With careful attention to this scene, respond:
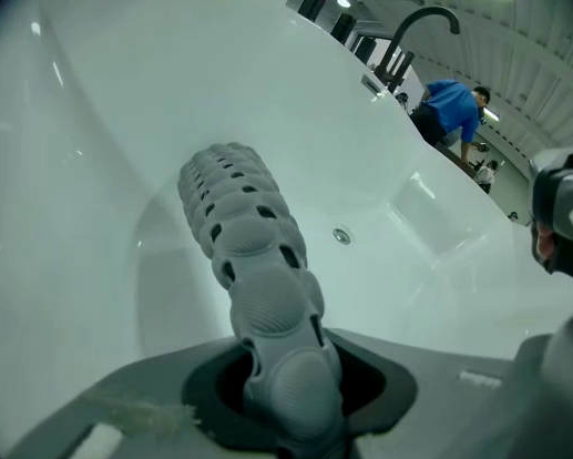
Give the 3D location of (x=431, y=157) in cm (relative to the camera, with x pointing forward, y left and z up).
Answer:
(71.6, -78.9, 41.0)

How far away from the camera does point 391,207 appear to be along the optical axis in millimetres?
840

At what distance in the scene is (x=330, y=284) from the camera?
0.393 metres

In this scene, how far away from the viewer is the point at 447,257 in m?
0.650

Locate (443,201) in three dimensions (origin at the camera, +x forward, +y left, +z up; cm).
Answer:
(68.4, -82.3, 16.5)

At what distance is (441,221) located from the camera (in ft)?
2.270

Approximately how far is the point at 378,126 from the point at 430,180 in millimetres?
530

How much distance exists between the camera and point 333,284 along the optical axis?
395mm

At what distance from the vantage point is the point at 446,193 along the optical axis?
67.4 cm

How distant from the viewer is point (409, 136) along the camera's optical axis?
0.644 meters

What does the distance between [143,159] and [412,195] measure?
1.104 m

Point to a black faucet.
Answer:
(401, 29)

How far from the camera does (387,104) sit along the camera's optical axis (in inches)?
17.66
